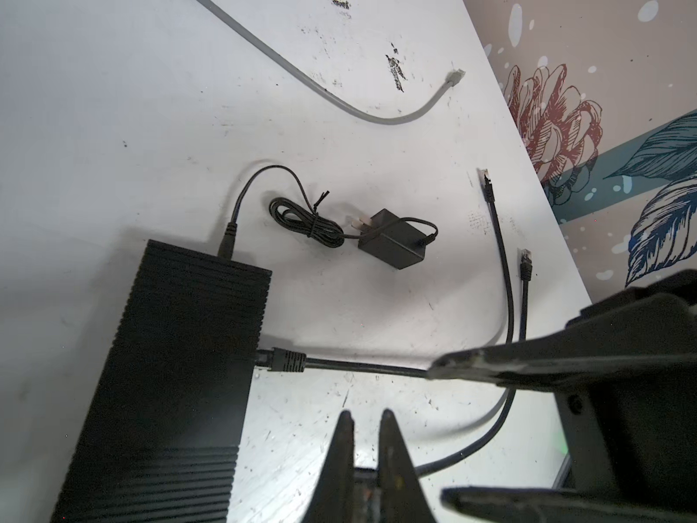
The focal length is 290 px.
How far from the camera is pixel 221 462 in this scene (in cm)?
15.0

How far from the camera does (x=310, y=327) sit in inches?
8.60

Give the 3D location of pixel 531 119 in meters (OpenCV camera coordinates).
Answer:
(0.363, -0.264, 0.558)

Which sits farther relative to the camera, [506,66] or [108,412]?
[506,66]

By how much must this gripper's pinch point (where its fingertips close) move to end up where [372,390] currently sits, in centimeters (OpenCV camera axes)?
(1.5, 4.5, 13.6)

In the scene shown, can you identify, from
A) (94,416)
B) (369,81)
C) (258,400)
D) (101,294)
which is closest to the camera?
(94,416)

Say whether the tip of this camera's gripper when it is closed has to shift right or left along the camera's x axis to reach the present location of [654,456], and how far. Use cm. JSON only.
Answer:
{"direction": "right", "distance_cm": 10.3}

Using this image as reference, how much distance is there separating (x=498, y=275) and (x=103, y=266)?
0.381 metres

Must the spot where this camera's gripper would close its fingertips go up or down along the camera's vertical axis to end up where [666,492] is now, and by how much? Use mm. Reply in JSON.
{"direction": "down", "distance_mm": 24}

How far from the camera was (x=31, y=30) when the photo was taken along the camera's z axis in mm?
177

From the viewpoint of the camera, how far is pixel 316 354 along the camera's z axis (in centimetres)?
21.5

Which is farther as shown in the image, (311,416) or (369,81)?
(369,81)

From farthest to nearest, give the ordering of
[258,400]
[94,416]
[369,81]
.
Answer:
[369,81], [258,400], [94,416]

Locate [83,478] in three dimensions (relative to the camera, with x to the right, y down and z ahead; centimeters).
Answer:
(-10.6, 8.1, 12.5)

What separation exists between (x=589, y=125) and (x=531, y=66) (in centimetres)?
15.2

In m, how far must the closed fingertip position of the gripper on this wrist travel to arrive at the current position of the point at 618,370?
0.088

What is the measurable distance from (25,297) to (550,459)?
0.467 m

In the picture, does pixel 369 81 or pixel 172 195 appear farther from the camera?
pixel 369 81

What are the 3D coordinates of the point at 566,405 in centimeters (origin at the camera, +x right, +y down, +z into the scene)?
(9.9, 6.1, 12.9)

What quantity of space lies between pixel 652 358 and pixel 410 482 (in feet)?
0.273

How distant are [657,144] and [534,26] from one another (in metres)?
0.285

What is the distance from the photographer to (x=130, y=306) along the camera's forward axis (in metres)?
0.146

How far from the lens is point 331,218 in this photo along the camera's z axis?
0.252m

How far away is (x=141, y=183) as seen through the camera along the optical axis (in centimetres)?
18.6

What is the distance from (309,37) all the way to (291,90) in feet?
0.242

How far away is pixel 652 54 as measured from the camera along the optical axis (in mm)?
409

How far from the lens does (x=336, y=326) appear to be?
0.229 meters
